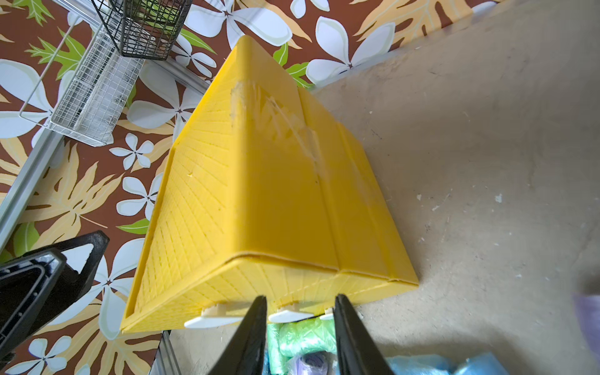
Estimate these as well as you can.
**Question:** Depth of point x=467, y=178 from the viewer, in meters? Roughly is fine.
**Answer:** 0.23 m

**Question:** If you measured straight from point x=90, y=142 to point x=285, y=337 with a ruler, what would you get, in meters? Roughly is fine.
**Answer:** 0.55 m

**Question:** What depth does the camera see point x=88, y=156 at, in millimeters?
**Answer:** 543 mm

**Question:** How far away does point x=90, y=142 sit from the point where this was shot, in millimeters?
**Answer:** 458 mm

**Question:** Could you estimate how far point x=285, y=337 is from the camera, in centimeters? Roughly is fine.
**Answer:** 29 cm

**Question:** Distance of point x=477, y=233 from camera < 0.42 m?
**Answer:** Yes

